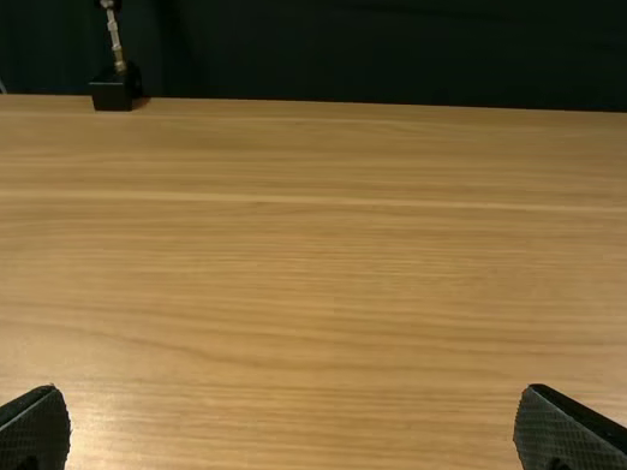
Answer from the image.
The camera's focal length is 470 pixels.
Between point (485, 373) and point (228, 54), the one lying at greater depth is point (228, 54).
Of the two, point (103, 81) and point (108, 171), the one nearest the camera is point (108, 171).
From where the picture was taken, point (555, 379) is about 28 cm away.
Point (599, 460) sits 7 cm from the camera.
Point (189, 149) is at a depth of 48 cm.
